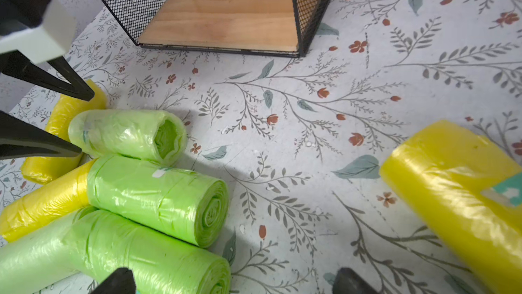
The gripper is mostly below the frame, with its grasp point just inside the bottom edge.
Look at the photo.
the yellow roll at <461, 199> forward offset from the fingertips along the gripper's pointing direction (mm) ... 31
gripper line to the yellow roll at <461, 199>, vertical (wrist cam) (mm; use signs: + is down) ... -16
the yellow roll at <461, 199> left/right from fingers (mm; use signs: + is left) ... -114
